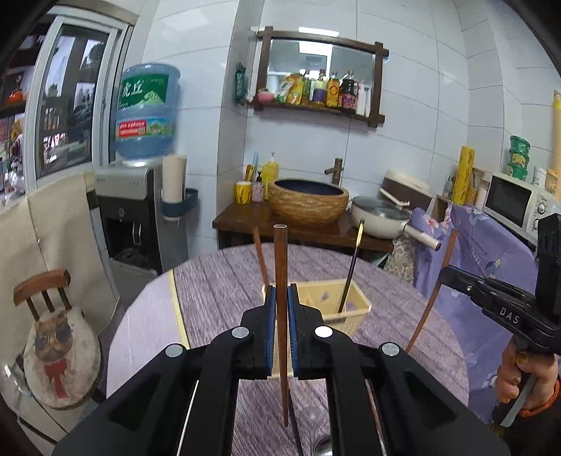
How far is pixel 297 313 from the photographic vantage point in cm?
9.1

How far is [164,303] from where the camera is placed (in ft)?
1.343

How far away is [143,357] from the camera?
0.908ft

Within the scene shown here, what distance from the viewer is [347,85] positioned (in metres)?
0.881

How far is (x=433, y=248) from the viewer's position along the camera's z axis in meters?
0.669

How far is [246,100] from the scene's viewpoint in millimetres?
855

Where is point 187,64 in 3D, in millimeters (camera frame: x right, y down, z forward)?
(-412, -751, 649)

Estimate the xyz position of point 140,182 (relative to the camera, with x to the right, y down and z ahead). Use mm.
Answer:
(-472, -177, 597)

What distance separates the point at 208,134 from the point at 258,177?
392mm

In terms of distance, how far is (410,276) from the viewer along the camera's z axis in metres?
0.826

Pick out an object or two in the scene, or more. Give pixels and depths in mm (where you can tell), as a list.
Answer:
- water dispenser (133, 196)
- brown wooden chopstick (280, 267)
- lidded pan (380, 218): 797 mm
- purple striped tablecloth (218, 291): 481 mm
- cream plastic utensil caddy (350, 308)
- woven basin (308, 201): 835 mm

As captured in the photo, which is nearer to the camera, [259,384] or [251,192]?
[259,384]

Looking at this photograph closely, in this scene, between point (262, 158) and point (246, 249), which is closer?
point (246, 249)

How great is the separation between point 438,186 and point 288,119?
1056mm

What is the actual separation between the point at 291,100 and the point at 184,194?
28.67 inches

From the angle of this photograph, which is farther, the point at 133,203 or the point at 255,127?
the point at 255,127

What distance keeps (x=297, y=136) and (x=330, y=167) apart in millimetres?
260

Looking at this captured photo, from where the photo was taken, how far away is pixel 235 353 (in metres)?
0.066
